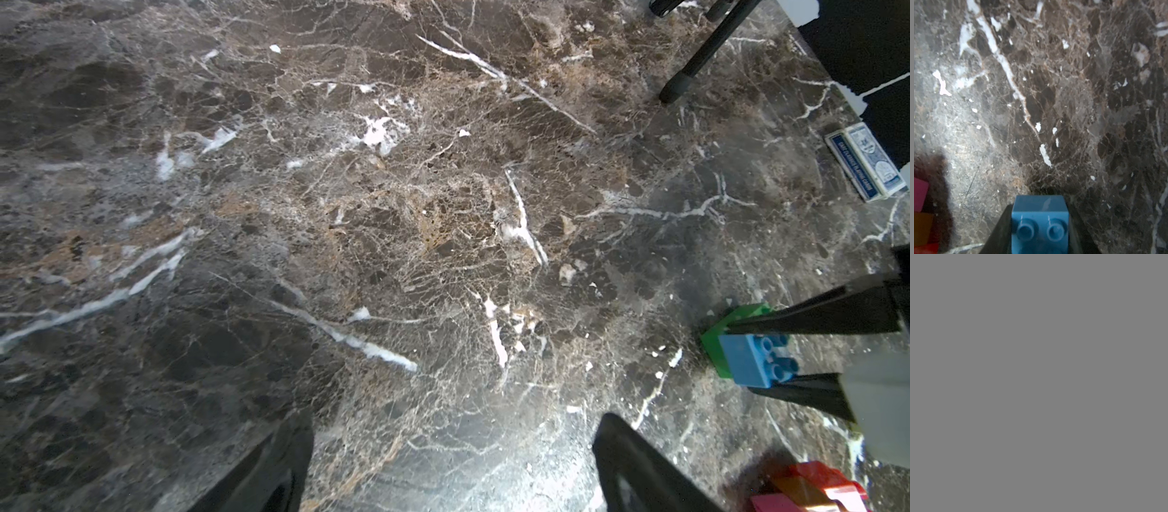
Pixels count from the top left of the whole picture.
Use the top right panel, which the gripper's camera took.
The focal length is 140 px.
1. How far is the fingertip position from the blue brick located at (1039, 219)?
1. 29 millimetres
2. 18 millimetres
2
